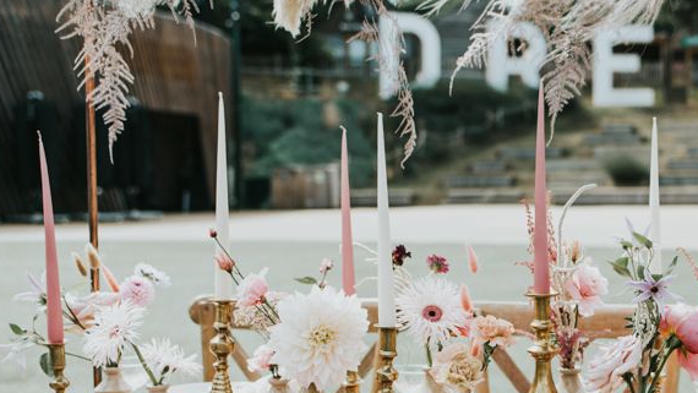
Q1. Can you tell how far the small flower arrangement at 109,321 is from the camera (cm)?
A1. 224.8 centimetres.

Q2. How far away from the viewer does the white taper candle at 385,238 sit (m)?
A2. 2.129 metres.

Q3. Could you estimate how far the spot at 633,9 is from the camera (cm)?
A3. 227.2 centimetres.

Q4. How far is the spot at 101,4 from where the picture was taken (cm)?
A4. 231.3 centimetres.

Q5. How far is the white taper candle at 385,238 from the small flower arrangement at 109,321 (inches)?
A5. 17.2 inches.

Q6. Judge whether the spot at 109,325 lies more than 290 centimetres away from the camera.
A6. Nope.

